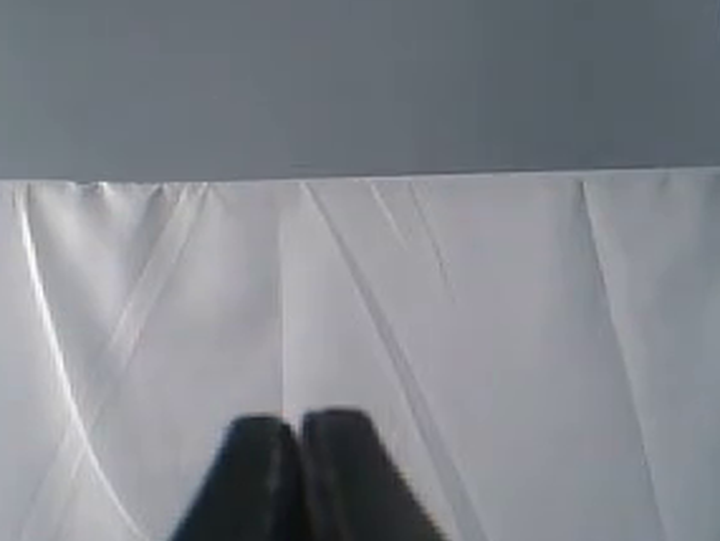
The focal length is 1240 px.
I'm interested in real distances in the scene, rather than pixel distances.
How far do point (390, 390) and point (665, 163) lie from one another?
0.840 ft

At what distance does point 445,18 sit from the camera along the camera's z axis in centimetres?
87.9

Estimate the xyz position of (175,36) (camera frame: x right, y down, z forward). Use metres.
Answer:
(-0.133, -0.168, 0.880)

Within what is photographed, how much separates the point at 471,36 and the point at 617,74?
10.4 cm

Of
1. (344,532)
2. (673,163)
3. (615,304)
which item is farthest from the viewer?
(673,163)

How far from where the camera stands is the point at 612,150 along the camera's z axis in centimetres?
84.1

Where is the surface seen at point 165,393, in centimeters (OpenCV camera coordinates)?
(-11.6, 7.3, 74.5)

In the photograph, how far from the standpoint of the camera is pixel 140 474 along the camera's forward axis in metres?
0.732

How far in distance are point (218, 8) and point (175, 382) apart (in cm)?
29.3

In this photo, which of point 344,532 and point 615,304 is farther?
point 615,304

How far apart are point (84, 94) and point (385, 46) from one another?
216 mm

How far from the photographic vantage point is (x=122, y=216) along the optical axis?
0.785m

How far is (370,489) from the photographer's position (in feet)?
0.330

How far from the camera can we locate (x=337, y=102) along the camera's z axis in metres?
0.860

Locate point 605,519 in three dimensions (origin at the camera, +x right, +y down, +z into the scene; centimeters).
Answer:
(13.2, 13.4, 69.9)

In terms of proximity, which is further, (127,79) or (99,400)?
(127,79)

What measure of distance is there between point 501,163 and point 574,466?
0.225 m

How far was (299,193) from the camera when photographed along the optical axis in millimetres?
775

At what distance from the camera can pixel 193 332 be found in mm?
755

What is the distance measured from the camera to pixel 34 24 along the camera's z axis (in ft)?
2.914

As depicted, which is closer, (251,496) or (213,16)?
(251,496)

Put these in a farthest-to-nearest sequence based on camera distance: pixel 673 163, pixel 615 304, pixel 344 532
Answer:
pixel 673 163 → pixel 615 304 → pixel 344 532

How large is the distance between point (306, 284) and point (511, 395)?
0.450ft
